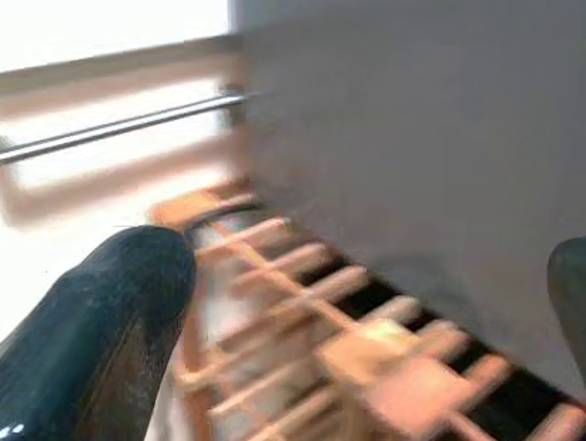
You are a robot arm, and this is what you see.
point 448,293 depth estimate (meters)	0.348
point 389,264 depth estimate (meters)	0.385
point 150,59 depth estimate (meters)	0.428
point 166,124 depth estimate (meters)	0.459
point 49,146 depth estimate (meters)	0.396
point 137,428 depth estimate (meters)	0.081
